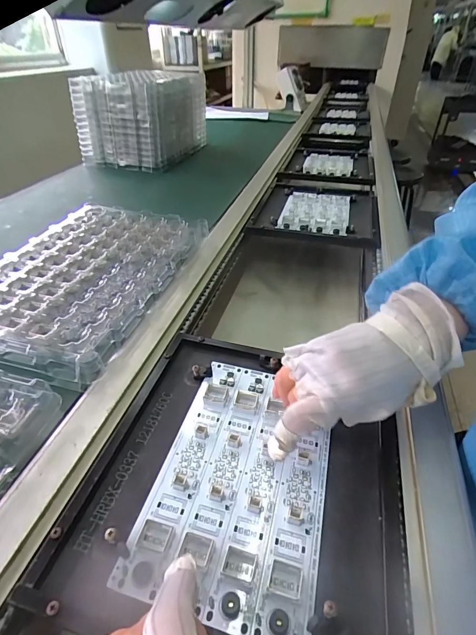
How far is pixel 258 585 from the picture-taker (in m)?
0.23

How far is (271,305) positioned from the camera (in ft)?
2.22

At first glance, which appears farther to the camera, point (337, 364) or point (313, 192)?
point (313, 192)

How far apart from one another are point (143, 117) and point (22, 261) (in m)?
0.51

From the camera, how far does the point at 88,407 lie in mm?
329

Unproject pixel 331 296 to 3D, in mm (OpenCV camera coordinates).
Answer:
(180, -41, 690)

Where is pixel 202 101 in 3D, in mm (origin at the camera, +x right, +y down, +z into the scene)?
(-102, -621, 1031)

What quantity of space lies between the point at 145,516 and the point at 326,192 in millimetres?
736

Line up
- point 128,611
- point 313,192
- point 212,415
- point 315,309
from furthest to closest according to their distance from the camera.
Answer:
1. point 313,192
2. point 315,309
3. point 212,415
4. point 128,611

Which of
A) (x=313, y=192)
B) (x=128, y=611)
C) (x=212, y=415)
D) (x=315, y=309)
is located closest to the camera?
(x=128, y=611)

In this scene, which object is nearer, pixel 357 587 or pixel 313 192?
pixel 357 587

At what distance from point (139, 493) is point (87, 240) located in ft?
1.19

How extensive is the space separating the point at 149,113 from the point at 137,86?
55 millimetres

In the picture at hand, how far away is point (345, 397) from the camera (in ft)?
0.81

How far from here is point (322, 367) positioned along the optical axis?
10.42 inches

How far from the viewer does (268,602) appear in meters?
0.22

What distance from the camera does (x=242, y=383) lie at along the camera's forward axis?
1.192ft

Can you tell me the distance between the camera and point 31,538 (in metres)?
0.25

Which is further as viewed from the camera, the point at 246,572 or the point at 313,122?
the point at 313,122

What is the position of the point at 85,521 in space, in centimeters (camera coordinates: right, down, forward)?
(-11.1, 14.8, 26.0)

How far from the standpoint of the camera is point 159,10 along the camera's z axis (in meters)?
0.68

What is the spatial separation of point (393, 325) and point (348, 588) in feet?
0.59

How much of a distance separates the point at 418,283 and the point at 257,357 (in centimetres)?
17.5
